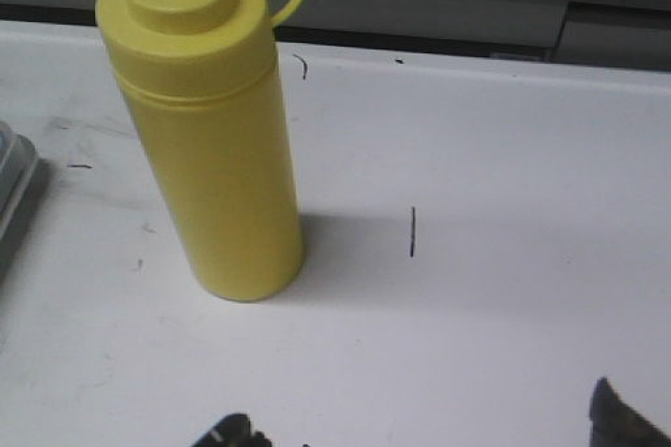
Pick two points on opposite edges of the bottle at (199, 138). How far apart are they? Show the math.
Actual span ~ 5.8 cm
Opposite edges: (145, 149), (284, 121)
Apparent span = sqrt((284 - 145)**2 + (149 - 121)**2) = 142 px
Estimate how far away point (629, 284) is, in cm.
38.4
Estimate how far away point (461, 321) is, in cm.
36.1
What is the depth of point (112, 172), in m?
0.396
